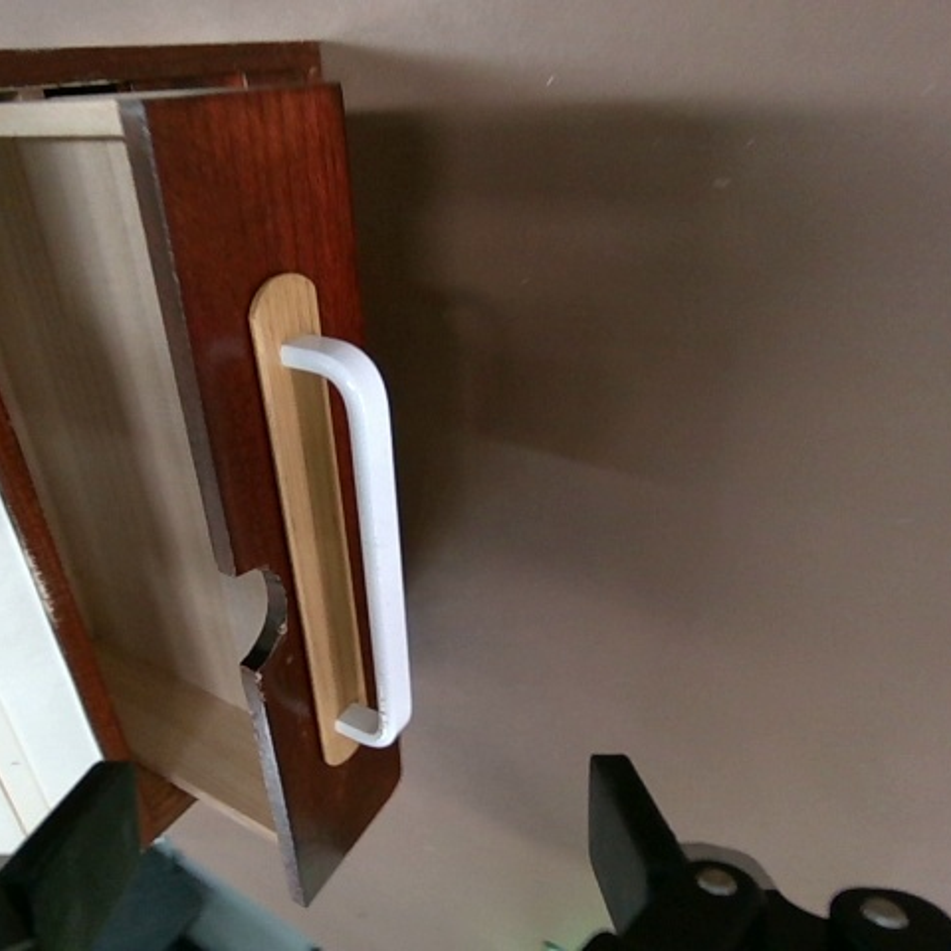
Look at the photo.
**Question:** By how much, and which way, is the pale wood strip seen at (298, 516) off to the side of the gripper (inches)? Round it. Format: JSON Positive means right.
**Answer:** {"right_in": -1}

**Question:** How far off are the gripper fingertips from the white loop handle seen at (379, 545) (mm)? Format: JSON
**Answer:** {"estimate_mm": 107}

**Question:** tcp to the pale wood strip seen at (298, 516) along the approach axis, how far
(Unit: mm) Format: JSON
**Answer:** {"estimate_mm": 109}

